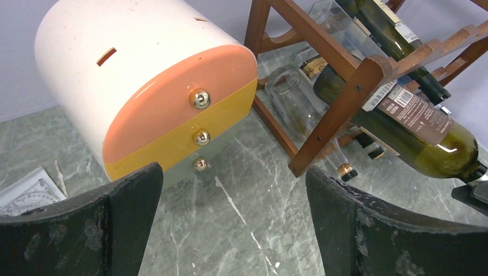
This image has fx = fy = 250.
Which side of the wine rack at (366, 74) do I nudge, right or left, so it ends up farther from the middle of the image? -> left
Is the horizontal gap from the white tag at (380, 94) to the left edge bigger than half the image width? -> yes
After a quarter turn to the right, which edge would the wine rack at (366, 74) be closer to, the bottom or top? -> bottom
